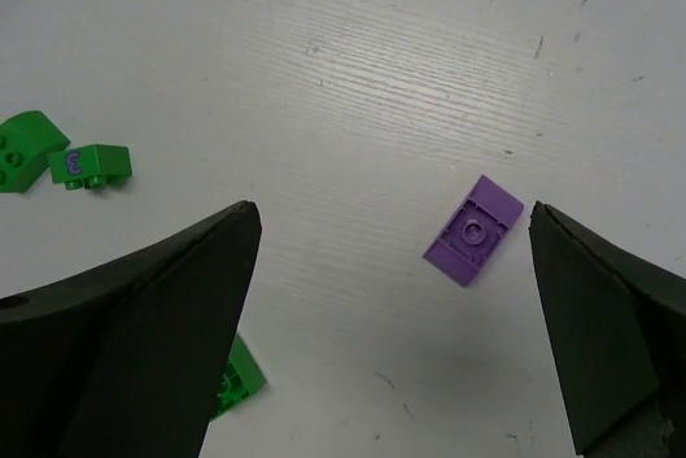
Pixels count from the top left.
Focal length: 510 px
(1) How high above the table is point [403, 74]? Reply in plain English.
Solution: Its height is 0.0cm.
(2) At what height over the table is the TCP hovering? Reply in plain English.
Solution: The drop is 17.1cm.
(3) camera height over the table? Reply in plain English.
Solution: It's 32.0cm up.
